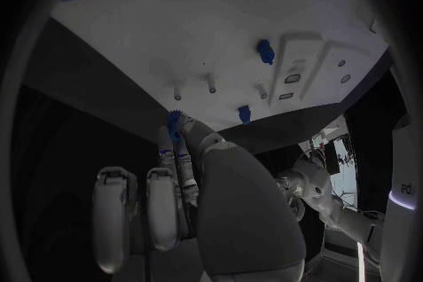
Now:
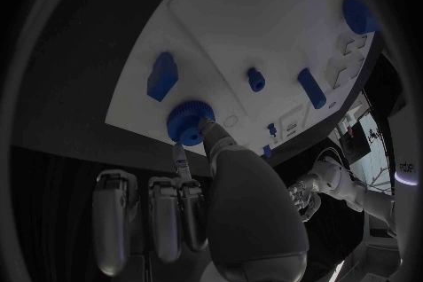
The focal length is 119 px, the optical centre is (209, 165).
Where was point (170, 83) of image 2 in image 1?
moved
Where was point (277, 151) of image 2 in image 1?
[254, 130]
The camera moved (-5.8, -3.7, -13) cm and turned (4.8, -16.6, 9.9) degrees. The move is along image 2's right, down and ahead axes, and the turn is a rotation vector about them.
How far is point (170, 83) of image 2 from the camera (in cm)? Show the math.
In image 1: it moved, so can't triangulate
Depth ≈ 6.9 cm
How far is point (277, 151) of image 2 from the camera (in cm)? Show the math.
In image 1: (254, 130)
Lens distortion: too large to triangulate
Depth ≈ 39.4 cm
